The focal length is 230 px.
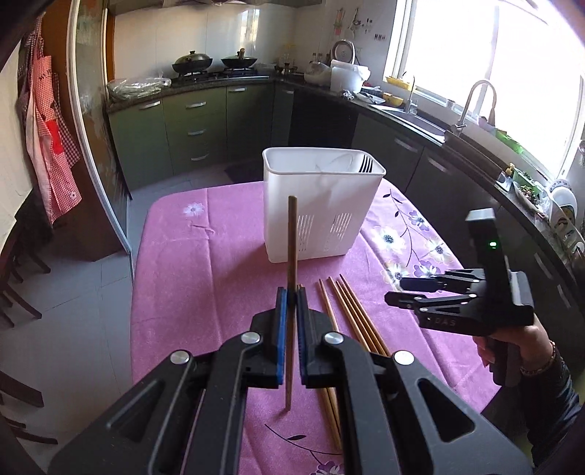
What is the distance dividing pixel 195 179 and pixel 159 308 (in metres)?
1.699

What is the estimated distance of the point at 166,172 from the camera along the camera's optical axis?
5.036 feet

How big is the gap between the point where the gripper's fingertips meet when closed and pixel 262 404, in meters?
0.166

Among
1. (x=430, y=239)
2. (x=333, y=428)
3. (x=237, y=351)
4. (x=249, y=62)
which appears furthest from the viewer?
(x=249, y=62)

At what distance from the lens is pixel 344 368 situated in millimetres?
65

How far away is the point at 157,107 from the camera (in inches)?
44.54

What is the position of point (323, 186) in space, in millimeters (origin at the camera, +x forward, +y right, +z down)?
(242, 37, -58)

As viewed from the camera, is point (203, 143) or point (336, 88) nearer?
point (336, 88)

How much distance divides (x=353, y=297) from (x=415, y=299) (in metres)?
0.105

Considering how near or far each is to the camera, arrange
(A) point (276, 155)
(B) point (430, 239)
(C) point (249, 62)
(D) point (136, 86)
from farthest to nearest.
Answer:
(C) point (249, 62), (D) point (136, 86), (B) point (430, 239), (A) point (276, 155)

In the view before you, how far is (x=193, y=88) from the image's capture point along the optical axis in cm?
118.6

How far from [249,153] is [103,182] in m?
1.246

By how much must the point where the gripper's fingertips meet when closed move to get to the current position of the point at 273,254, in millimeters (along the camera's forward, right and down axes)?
(192, -23, -13)

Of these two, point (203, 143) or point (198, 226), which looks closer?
point (198, 226)

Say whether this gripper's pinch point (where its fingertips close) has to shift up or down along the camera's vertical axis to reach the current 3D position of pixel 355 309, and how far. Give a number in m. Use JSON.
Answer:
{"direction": "down", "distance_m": 0.062}

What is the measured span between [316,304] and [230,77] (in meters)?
1.745

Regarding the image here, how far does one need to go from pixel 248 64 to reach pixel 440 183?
1675mm

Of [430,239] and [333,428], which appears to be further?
[430,239]

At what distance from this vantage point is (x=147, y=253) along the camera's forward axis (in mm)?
321

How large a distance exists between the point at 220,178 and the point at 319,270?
5.440 ft

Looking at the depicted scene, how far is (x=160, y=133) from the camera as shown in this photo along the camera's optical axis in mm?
1283

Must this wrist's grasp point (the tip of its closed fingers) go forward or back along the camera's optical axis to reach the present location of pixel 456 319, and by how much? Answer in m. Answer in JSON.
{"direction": "forward", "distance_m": 0.021}

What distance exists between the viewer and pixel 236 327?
0.860 ft

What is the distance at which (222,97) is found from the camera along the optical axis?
4.431 feet

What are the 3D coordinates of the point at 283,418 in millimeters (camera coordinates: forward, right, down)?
(190, -7, 197)

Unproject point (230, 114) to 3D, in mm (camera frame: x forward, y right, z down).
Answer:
(1491, -450, -953)

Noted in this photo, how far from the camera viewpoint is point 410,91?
1.121 meters
